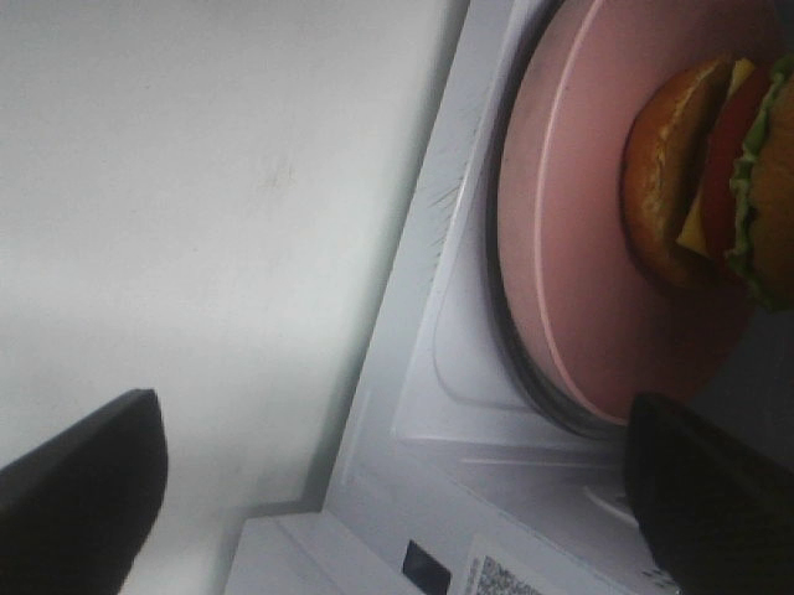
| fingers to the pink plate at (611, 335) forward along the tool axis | 161 mm |
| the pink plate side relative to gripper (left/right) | right |
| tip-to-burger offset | right by 128 mm, up by 14 mm, forward by 143 mm |
